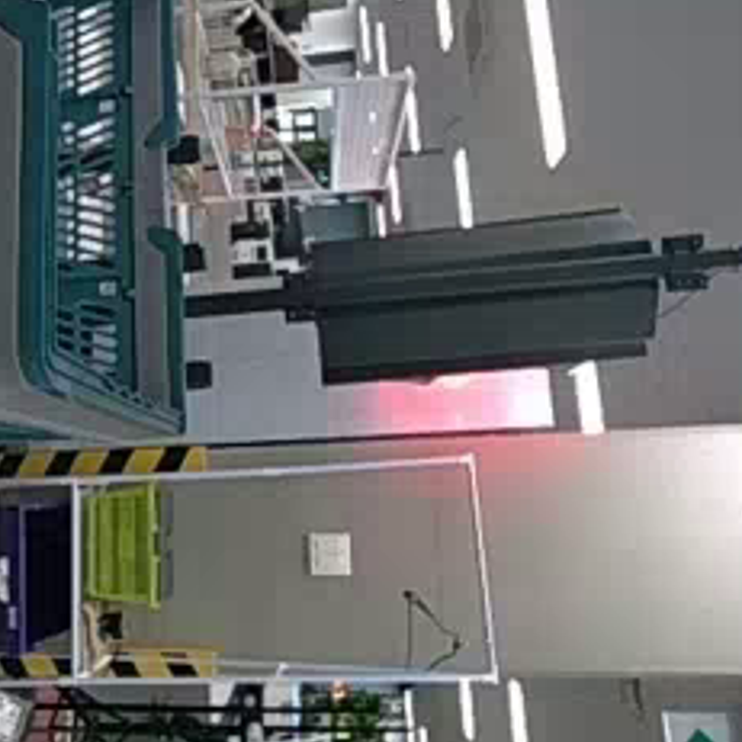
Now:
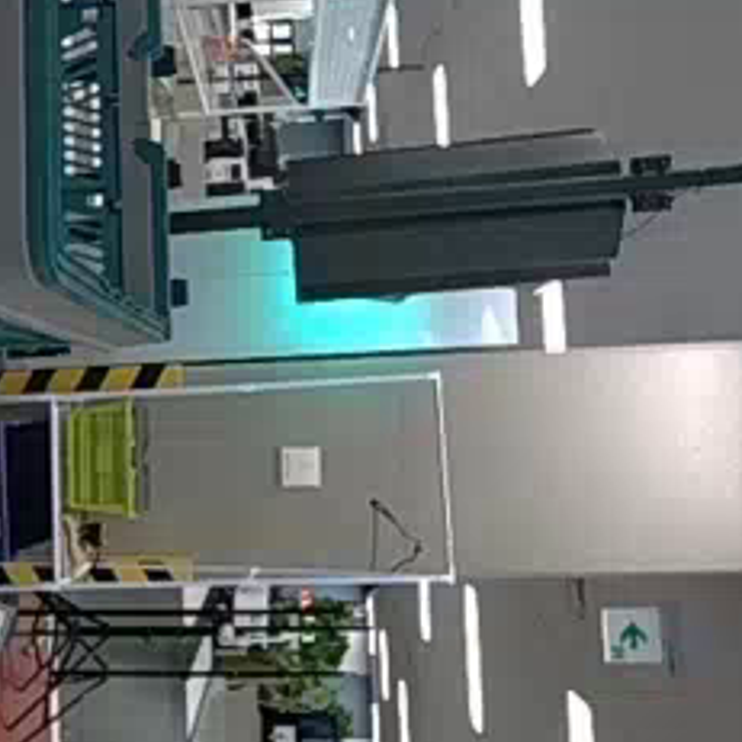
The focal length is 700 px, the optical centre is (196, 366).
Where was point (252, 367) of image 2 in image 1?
[277, 450]
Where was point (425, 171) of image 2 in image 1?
[451, 252]
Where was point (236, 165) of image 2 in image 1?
[261, 247]
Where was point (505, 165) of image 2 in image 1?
[531, 246]
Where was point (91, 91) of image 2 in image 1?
[105, 180]
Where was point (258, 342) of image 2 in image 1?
[284, 423]
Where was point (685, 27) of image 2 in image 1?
[705, 110]
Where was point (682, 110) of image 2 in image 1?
[708, 190]
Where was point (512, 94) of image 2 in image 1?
[535, 177]
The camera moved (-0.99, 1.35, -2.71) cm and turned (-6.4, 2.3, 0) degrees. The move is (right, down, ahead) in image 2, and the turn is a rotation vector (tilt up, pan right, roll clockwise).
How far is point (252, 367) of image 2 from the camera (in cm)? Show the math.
In image 1: (277, 450)
Lens distortion: small
Corrected for the turn = (277, 450) rotated by (6.4, -2.3, 0) degrees = (248, 371)
Parallax in x = 248 − 252 = -4 px, too small to triangulate
Estimated depth ≈ 232.1 cm
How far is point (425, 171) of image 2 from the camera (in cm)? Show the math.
In image 1: (451, 252)
Lens distortion: small
Corrected for the turn = (451, 252) rotated by (6.4, -2.3, 0) degrees = (425, 172)
Parallax in y = 172 − 171 = 1 px, too small to triangulate
Estimated depth ≈ 155.0 cm
